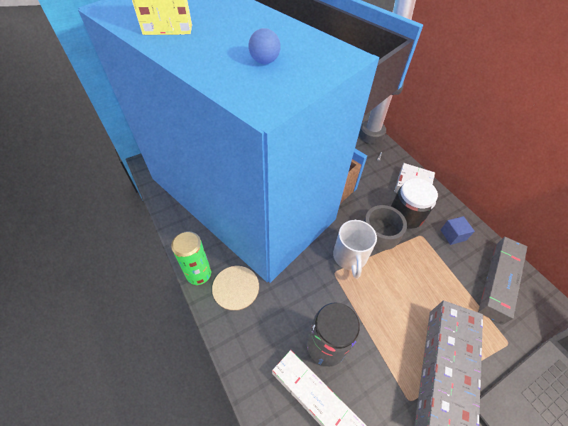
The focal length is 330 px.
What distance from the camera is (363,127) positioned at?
0.957 meters

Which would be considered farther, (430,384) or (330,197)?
(330,197)

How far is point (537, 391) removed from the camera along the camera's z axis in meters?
0.589

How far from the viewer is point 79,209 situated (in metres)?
1.620

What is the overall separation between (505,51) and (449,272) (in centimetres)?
58.0

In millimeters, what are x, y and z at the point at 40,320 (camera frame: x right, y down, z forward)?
(-959, 423, 1308)

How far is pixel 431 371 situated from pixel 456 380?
0.126 feet

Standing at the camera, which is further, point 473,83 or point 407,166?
point 473,83

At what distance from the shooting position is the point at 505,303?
65.4cm

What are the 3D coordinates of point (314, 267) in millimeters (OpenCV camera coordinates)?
(68, 120, 733)

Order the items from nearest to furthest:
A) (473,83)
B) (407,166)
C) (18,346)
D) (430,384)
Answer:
1. (430,384)
2. (407,166)
3. (473,83)
4. (18,346)

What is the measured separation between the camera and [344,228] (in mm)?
718

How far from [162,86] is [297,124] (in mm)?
222

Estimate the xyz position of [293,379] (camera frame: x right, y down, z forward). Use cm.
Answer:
(1.6, 28.5, 56.9)

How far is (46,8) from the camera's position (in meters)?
0.598

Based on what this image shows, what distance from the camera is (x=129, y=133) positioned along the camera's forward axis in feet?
2.826

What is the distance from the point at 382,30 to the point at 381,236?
1.323 feet

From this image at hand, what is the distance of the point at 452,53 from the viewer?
96.0 centimetres

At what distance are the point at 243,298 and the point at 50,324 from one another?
3.502 ft

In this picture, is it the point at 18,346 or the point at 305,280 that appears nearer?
the point at 305,280

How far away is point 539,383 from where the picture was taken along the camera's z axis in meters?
0.597

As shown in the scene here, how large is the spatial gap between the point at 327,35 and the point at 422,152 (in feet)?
2.728

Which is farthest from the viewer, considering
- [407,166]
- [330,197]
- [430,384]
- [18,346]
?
[18,346]
